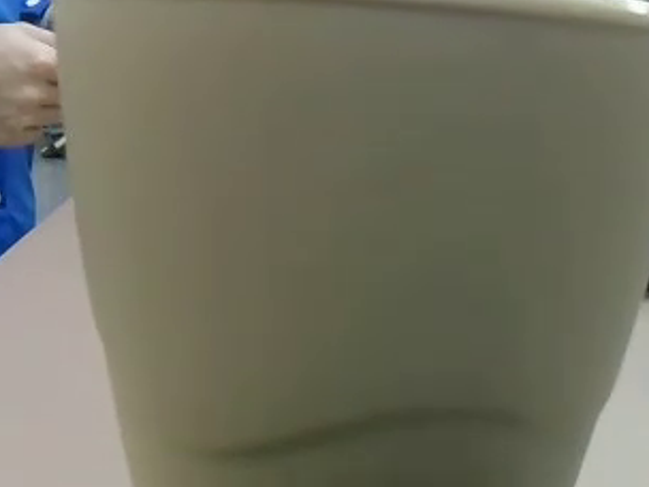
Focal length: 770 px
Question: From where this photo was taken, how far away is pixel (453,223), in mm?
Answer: roughly 71 mm

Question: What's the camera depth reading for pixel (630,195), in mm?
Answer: roughly 76 mm

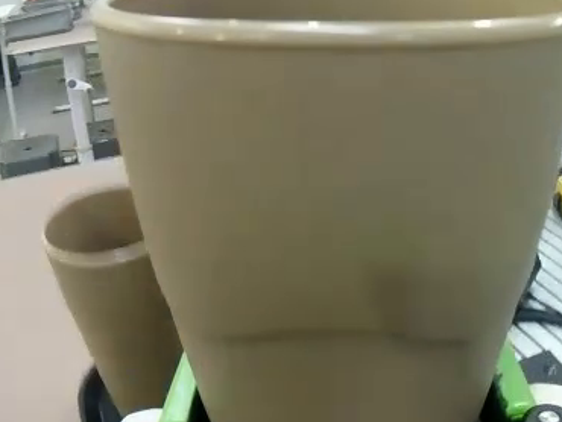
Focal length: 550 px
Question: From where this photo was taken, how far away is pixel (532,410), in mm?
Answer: roughly 95 mm

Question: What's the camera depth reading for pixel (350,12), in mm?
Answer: roughly 112 mm

